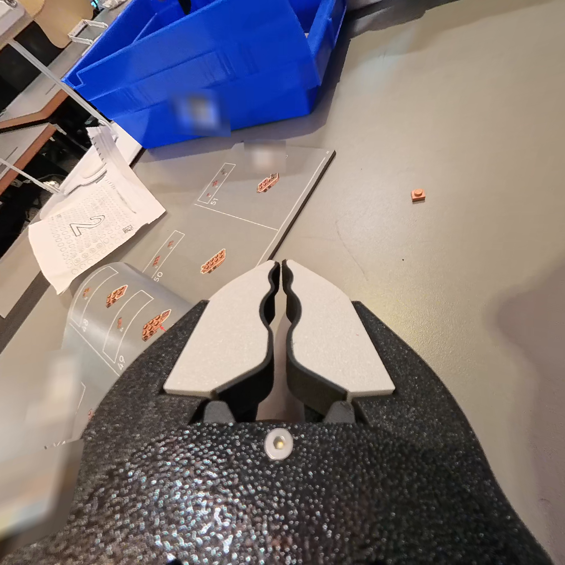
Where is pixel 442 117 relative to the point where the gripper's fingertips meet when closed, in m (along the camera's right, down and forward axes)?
(0.129, -0.122, 0.047)

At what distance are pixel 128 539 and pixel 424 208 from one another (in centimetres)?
19.9

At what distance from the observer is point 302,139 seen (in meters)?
0.241

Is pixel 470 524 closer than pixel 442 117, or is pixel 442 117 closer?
pixel 470 524

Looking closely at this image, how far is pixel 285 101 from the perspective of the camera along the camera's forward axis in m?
0.243

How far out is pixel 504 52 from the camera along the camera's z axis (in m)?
0.194

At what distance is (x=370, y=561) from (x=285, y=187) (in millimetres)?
223

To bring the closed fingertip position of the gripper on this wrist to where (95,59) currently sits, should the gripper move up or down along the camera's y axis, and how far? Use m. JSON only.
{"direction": "up", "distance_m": 0.270}

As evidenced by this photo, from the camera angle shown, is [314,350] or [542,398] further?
[542,398]

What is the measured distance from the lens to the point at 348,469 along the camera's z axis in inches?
1.79

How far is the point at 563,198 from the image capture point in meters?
0.136

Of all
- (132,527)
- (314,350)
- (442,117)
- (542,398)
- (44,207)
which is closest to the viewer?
(132,527)

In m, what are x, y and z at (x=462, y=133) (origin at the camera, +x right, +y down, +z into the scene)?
(0.135, -0.112, 0.178)

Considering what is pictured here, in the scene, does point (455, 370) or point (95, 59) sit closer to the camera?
point (455, 370)

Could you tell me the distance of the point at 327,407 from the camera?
6.8 centimetres

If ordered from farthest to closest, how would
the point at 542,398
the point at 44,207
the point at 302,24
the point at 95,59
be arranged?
the point at 44,207 → the point at 302,24 → the point at 95,59 → the point at 542,398

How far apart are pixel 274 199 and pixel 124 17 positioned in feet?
1.213

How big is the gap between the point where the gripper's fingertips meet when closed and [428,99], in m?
0.201

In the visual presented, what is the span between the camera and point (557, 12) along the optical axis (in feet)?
0.630

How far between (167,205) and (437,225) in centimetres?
27.1

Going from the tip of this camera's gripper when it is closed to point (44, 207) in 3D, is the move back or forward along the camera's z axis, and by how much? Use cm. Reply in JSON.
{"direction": "forward", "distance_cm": 25.5}

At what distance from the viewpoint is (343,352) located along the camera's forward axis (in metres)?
0.074

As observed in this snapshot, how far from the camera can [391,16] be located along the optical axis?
27.4cm

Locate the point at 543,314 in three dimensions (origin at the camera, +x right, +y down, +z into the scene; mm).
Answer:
(131, 16, 119)

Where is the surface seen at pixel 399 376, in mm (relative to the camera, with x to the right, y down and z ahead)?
(33, 26, 67)

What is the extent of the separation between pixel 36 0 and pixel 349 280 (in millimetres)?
548

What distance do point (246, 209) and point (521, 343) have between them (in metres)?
0.210
